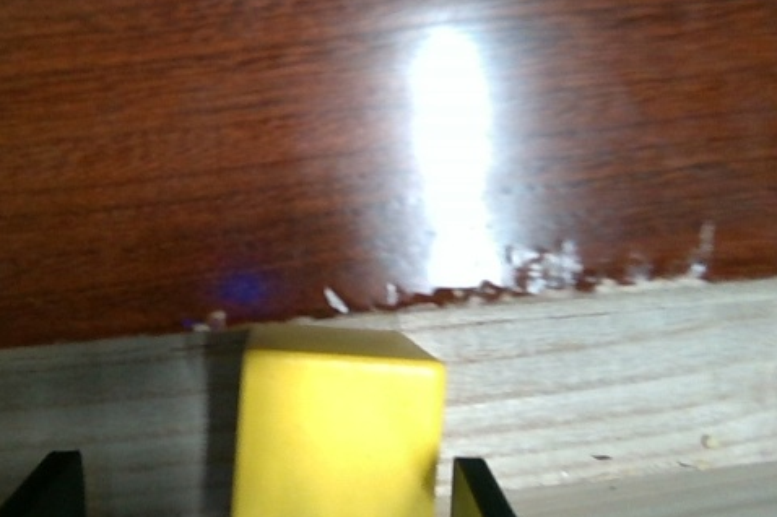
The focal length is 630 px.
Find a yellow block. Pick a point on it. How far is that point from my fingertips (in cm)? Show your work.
Where the fingertips would meet: pixel (273, 472), depth ≈ 16.4 cm
Yellow block: pixel (340, 407), depth ≈ 15.1 cm
Ahead = object depth − fingertip depth = 15.1 − 16.4 = -1.3 cm
Right of the fingertips ≈ 1.7 cm
Down from the fingertips ≈ -2.0 cm
Straight-line distance = √(ahead² + right² + down²) = √((-1.3)² + 1.7² + (-2.0)²) = 2.9 cm
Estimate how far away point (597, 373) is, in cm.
21.1
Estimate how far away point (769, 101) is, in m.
0.116
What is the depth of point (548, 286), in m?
0.114
